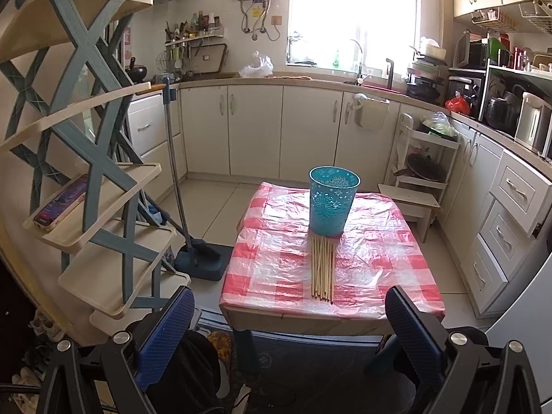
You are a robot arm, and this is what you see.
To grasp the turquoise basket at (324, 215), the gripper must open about 11.2 centimeters.
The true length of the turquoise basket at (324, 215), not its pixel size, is 19.7 centimeters.
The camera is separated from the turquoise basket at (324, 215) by 61.1 centimeters.
